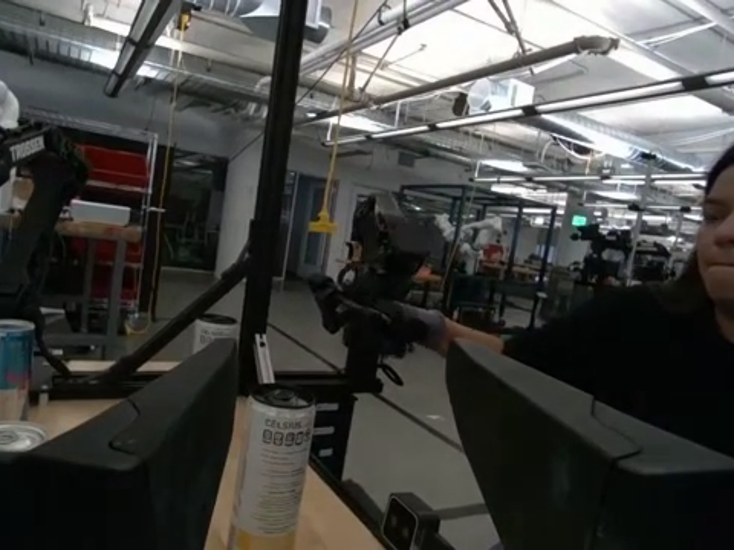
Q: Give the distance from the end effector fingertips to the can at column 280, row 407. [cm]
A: Approximately 29 cm.
